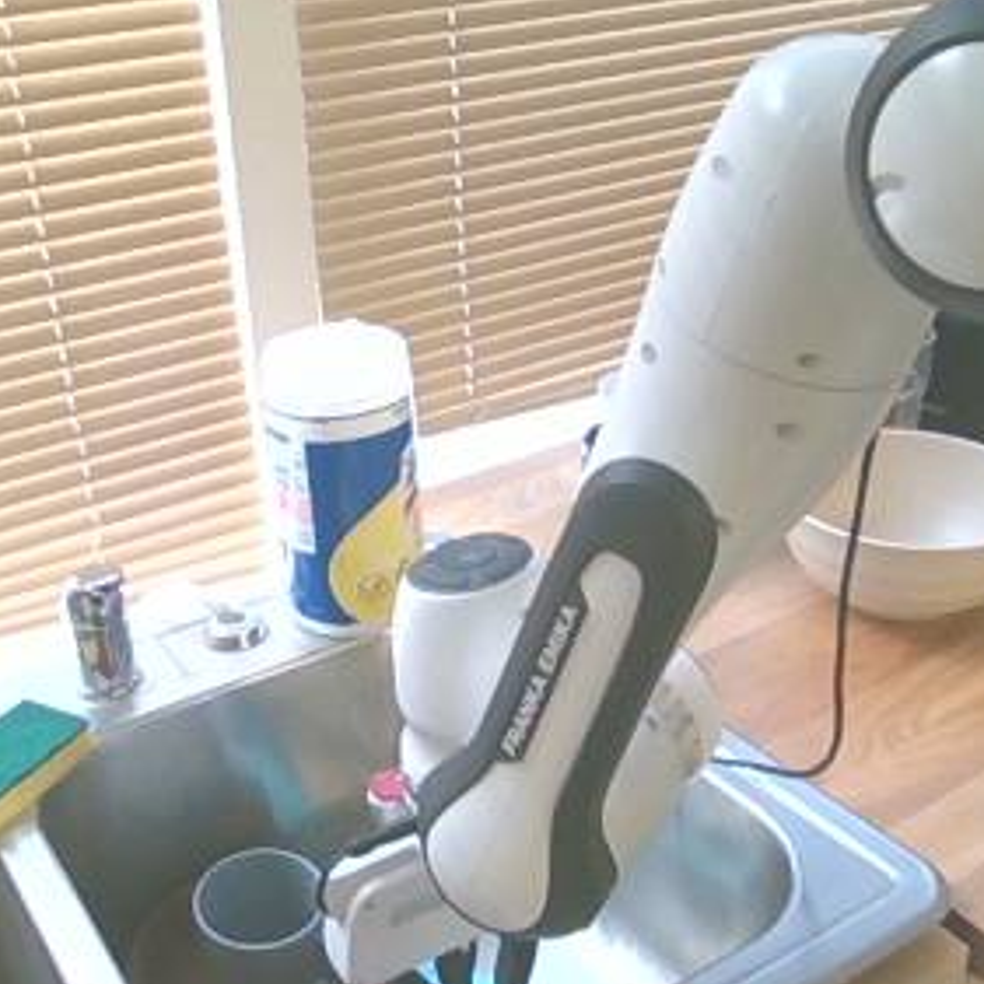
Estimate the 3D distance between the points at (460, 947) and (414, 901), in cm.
6.3
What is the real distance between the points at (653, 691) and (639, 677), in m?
0.01
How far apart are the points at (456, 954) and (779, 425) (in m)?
0.45
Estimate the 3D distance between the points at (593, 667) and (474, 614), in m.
0.14
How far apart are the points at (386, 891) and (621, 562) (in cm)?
31.2
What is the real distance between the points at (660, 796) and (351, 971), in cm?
23.3
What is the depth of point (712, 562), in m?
0.55
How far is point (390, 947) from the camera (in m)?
0.79
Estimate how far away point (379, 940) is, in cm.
78.0
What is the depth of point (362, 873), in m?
0.77
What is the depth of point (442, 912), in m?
0.80
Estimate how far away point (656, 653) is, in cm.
55.8
